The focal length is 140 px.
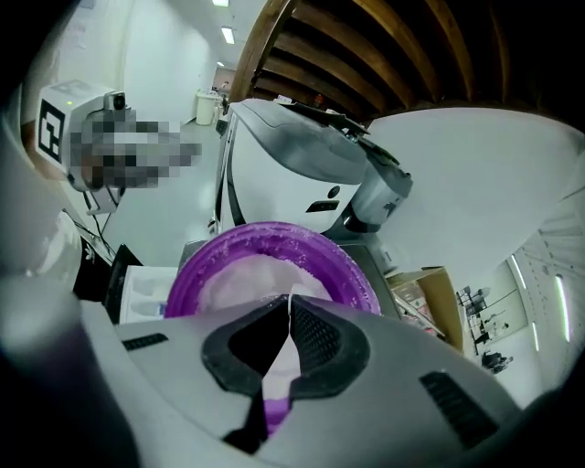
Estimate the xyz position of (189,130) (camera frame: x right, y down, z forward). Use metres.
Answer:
(-2.164, -2.093, 2.130)

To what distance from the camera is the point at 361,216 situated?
86.7cm

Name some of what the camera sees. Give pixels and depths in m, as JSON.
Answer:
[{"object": "washing machine", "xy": [292, 175], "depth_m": 0.342}]

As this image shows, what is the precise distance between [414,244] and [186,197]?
2297 millimetres

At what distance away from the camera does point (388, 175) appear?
674 millimetres

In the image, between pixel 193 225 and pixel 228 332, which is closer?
pixel 228 332

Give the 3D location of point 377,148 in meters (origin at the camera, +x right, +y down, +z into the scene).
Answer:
(0.509, -0.479, 0.672)

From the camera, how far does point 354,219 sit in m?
0.893

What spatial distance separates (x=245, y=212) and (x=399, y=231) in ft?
4.179

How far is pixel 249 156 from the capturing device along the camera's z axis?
36.0 cm

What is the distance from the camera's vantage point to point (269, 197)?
1.302ft

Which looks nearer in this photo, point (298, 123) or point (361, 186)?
point (298, 123)

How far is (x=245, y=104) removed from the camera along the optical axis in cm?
38.2

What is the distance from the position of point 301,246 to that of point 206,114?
358.3cm

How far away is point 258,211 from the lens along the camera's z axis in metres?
0.440

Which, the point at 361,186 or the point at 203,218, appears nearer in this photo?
the point at 361,186

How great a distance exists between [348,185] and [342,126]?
0.651ft

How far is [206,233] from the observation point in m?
1.139
